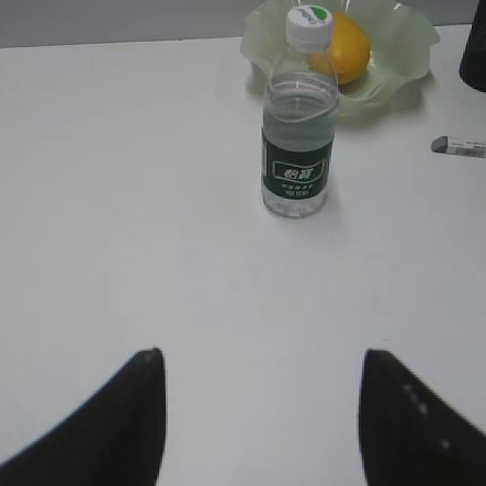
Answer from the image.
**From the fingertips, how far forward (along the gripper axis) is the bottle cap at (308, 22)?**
29.2 centimeters

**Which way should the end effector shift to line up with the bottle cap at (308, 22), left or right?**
right

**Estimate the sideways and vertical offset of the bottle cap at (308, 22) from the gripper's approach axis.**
right by 3.5 centimeters / up by 8.3 centimeters

